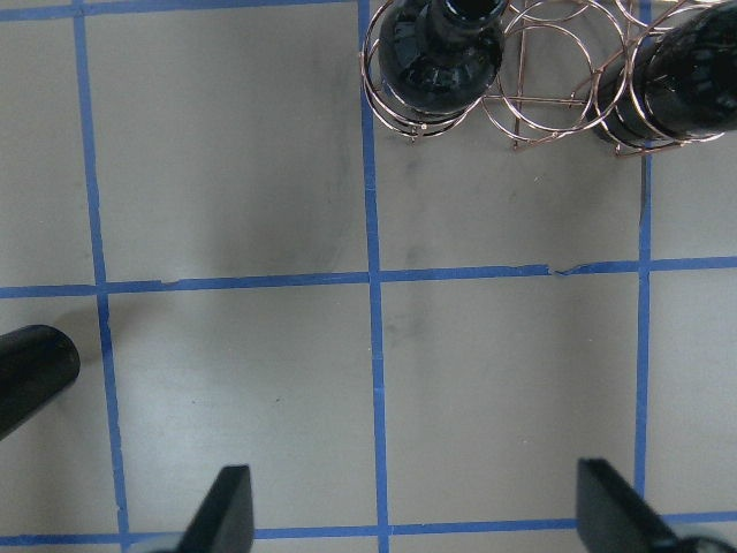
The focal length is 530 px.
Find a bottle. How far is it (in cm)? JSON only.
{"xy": [441, 46], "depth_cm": 26.6}
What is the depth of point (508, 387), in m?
0.48
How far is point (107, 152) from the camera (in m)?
0.46
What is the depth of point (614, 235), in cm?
46.6
